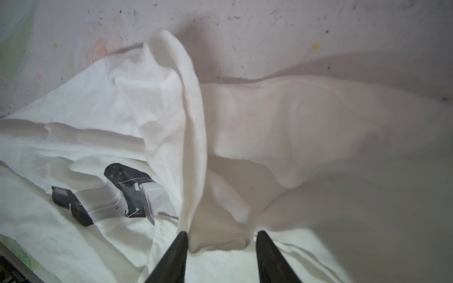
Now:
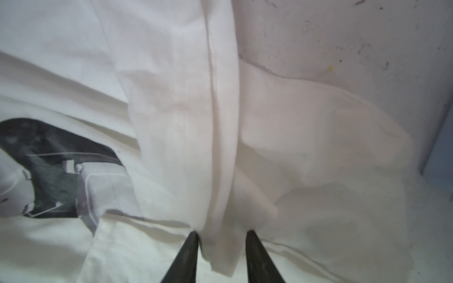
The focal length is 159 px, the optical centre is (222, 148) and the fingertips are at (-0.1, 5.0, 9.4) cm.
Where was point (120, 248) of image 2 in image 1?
[167, 237]
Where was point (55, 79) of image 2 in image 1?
[121, 137]
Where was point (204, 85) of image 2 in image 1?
[180, 118]
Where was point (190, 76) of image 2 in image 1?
[173, 115]
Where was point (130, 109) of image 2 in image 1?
[145, 149]
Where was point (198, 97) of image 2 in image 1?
[178, 129]
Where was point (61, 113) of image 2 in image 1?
[124, 157]
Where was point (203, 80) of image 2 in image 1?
[180, 114]
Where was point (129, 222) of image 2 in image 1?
[170, 220]
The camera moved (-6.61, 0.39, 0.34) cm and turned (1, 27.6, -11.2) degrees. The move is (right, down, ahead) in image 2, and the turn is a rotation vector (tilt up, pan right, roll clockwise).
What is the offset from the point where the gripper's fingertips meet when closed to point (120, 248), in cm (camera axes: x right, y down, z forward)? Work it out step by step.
In image 1: (167, 237)
Lens distortion: small
Without the rotation = (167, 237) rotated by (-1, -27.6, 11.2) degrees = (24, 252)
Shift in x = 24 - 120 = -96 px
Pixels from centre = 24 - 222 = -198 px
Depth = (focal length * move right - pixels from centre * move ahead) / shift = (159 * (-6.61) - (-198) * 0.34) / (-96) = (-1050.99 - (-67.32)) / (-96) = -983.67 / (-96) = 10.2 cm
Right of the camera: about -6.6 cm
Down from the camera: about 6.0 cm
Offset = (right, down, depth) - fingertips = (-6.6, 6.0, 10.2) - (-0.1, 5.0, 9.4) = (-6.5, 1.0, 0.8) cm
Would the fingertips close on that exact spot? no
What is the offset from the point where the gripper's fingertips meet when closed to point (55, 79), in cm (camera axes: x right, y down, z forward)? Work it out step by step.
In image 1: (121, 137)
Lens distortion: small
Without the rotation = (121, 137) rotated by (-1, -27.6, 11.2) degrees = (-43, 90)
Shift in x = -43 - 55 = -98 px
Pixels from centre = -43 - 222 = -265 px
Depth = (focal length * move right - pixels from centre * move ahead) / shift = (159 * (-6.61) - (-265) * 0.34) / (-98) = (-1050.99 - (-90.1)) / (-98) = -960.89 / (-98) = 9.8 cm
Right of the camera: about -10.3 cm
Down from the camera: about -4.0 cm
Offset = (right, down, depth) - fingertips = (-10.3, -4.0, 9.8) - (-0.1, 5.0, 9.4) = (-10.2, -9.0, 0.4) cm
Would the fingertips close on that exact spot? no
